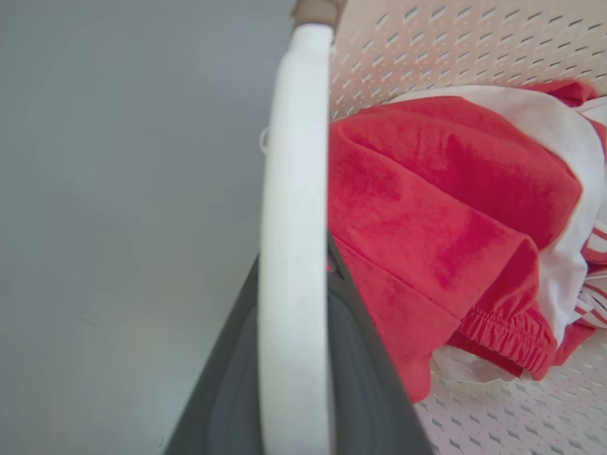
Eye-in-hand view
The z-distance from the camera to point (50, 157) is 0.22 metres.
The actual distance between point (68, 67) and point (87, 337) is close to 0.21 metres.
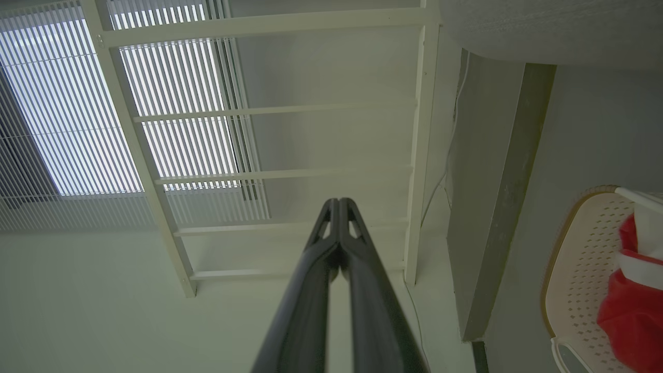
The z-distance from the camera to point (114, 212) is 1.15 metres.
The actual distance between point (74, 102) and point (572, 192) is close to 1.67 metres.
